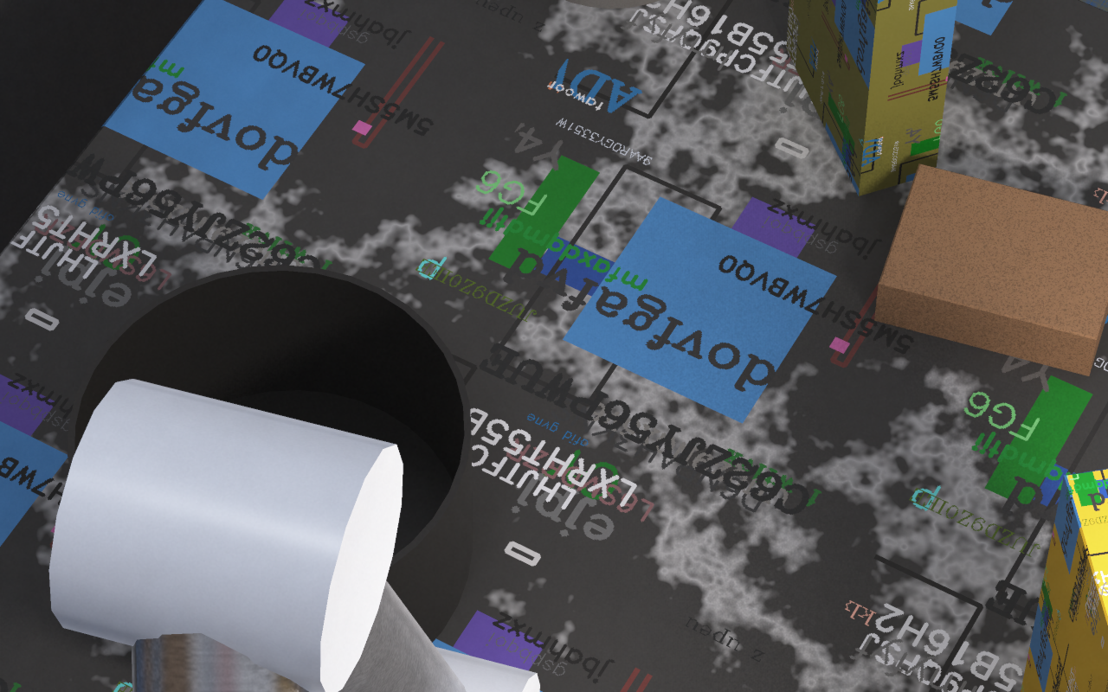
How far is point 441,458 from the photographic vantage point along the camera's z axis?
1.613m

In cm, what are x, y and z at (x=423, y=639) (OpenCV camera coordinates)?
(-4.3, 9.7, 119.0)

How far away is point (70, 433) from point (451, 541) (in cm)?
16.6

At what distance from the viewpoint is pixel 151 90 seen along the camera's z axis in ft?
5.707

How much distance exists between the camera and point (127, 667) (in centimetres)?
156.4

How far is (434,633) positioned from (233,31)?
355 mm

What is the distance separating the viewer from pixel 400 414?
1.623 meters

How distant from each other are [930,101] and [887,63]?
45 millimetres

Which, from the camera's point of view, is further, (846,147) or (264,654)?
(846,147)

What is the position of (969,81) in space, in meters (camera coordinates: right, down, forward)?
(0.200, -0.127, 1.737)

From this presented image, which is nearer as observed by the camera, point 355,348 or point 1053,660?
point 1053,660

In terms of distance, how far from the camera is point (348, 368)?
1.615 metres

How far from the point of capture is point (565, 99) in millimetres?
1733

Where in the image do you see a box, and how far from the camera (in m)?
(998, 270), 1.637 m

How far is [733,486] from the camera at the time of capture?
1611 mm

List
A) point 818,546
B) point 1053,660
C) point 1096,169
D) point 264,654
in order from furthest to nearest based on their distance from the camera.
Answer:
point 1096,169
point 818,546
point 1053,660
point 264,654

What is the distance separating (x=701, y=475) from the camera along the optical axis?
1.615 meters

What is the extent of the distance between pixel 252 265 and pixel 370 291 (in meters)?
0.139
